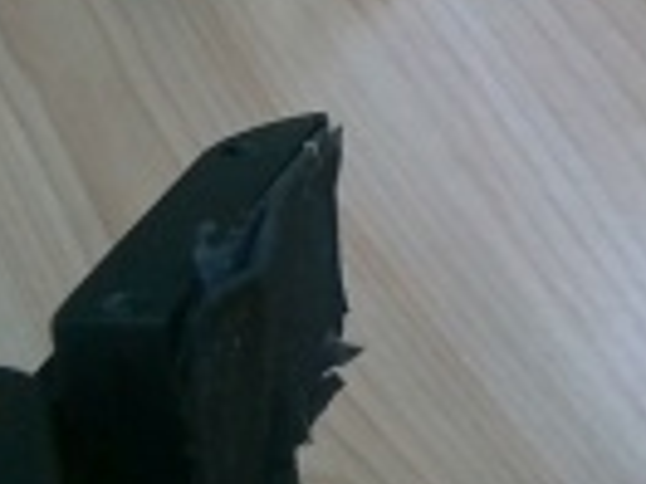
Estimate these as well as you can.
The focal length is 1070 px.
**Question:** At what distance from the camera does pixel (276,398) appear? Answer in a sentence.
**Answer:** In this image, the depth of pixel (276,398) is roughly 8.6 centimetres.

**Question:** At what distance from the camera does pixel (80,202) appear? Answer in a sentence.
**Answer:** In this image, the depth of pixel (80,202) is roughly 23.2 centimetres.

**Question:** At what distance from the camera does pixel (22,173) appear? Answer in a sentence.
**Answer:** In this image, the depth of pixel (22,173) is roughly 23.8 centimetres.

